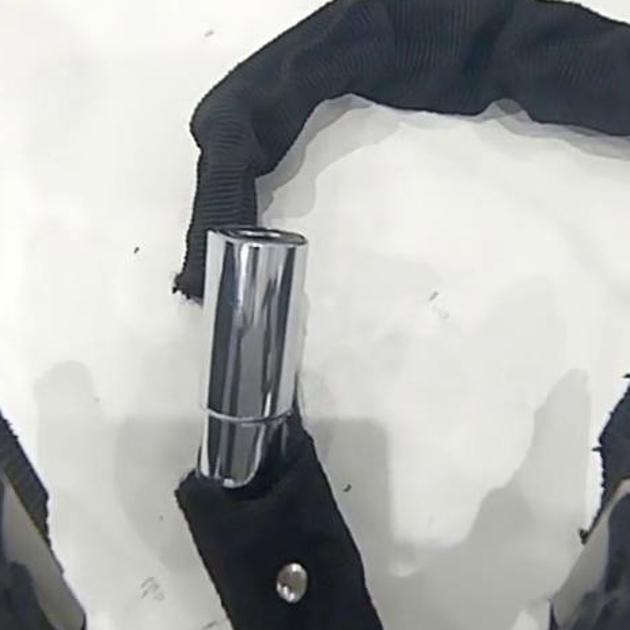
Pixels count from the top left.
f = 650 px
Ignore everything else; how wide is the shiny chrome cylinder, in centimetres? Answer in JSON.
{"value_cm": 1.7}
How far does the shiny chrome cylinder extend at its longest, in centimetres? Answer in JSON.
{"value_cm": 4.8}
